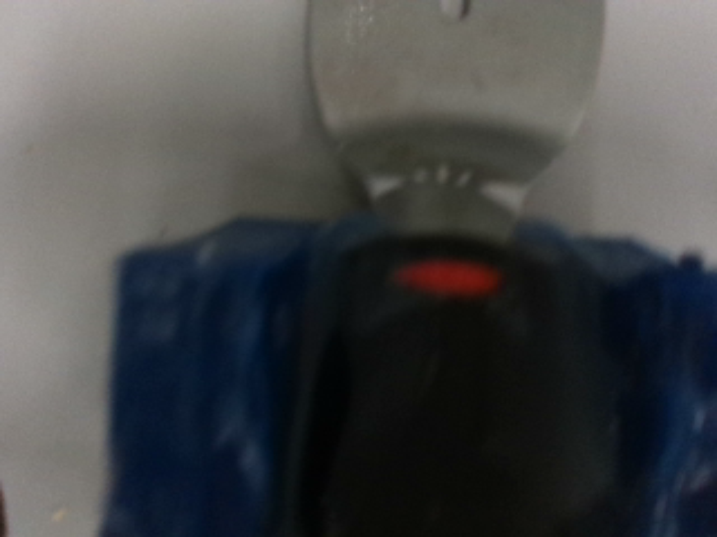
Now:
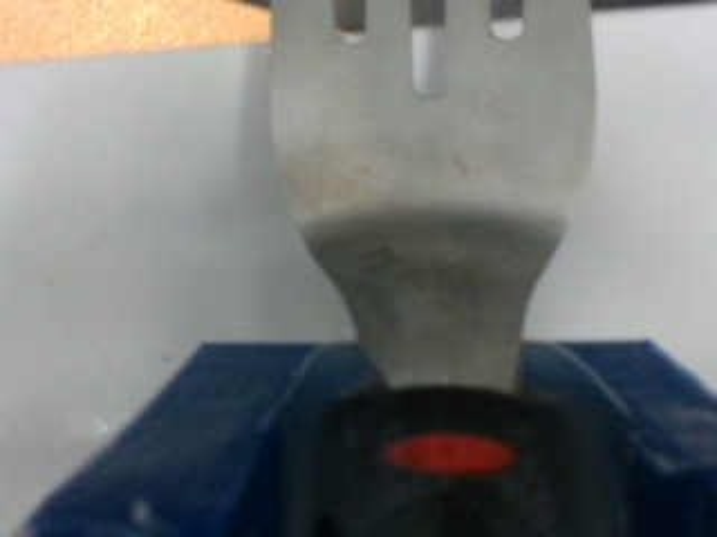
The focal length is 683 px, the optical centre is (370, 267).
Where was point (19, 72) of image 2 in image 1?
out of view
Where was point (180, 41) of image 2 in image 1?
out of view
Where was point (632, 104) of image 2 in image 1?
out of view
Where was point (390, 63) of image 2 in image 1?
out of view
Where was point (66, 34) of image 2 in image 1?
out of view
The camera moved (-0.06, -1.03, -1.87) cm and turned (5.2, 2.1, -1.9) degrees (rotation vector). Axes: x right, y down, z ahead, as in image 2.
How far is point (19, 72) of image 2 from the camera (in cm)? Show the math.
In image 1: out of view, so can't triangulate
Depth by eye ≈ 12.5 cm
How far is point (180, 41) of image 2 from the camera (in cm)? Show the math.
In image 1: out of view, so can't triangulate
Depth by eye ≈ 40.2 cm
